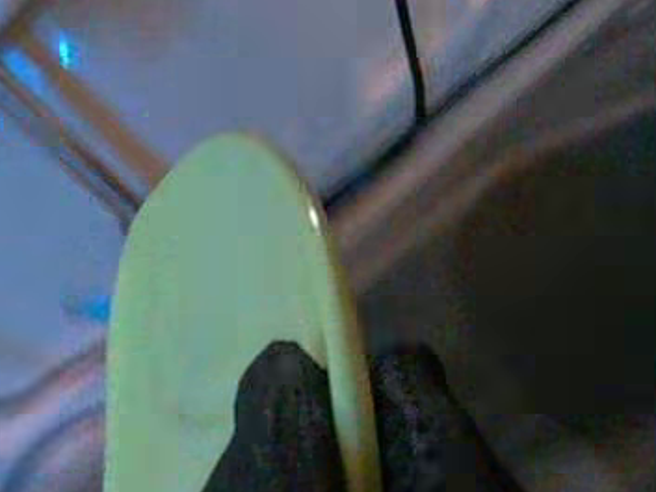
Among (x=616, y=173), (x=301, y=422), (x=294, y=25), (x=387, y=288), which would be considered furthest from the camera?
(x=294, y=25)

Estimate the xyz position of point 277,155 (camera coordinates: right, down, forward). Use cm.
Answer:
(-0.8, -1.5, 12.1)

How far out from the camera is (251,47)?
422 millimetres

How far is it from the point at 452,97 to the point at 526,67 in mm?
44

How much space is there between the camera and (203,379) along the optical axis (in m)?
0.157

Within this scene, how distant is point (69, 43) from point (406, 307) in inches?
9.03

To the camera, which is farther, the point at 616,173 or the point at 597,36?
the point at 597,36

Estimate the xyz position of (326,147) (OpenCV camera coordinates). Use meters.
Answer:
(-0.001, -0.057, 0.441)

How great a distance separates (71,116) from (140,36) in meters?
0.058

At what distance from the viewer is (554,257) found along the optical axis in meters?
0.351

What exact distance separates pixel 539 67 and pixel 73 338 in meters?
0.315

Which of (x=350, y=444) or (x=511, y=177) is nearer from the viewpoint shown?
(x=350, y=444)

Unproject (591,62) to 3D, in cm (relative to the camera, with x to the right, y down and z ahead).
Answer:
(12.3, -8.5, 35.6)

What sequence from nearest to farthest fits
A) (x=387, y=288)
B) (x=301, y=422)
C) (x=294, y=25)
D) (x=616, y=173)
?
(x=301, y=422)
(x=616, y=173)
(x=387, y=288)
(x=294, y=25)

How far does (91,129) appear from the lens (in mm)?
415

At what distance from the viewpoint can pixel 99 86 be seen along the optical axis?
0.412 metres

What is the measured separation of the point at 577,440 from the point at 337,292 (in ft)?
1.136

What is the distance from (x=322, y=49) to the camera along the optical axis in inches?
16.82

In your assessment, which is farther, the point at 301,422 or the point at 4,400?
the point at 4,400

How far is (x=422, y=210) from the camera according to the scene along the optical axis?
14.64 inches

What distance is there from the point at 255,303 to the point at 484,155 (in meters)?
0.261

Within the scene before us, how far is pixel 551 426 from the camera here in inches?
15.38

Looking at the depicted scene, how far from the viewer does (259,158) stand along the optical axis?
0.419 feet
